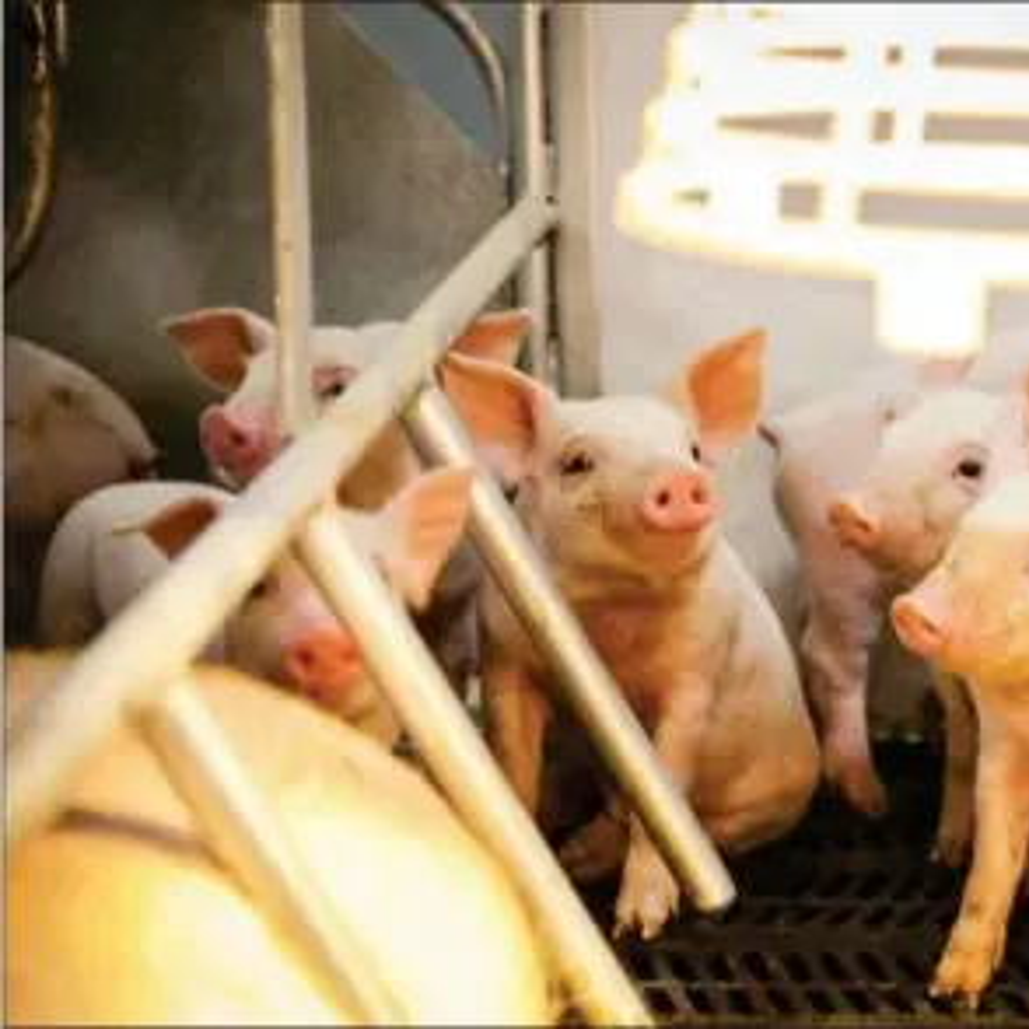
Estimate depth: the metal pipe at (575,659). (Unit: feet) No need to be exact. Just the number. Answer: 7
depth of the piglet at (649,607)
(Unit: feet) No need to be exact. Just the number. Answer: 7
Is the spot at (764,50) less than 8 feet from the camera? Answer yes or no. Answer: yes
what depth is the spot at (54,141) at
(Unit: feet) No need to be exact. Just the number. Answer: 6
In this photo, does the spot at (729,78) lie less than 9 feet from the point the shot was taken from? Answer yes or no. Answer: yes
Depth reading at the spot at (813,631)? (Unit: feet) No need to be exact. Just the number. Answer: 8
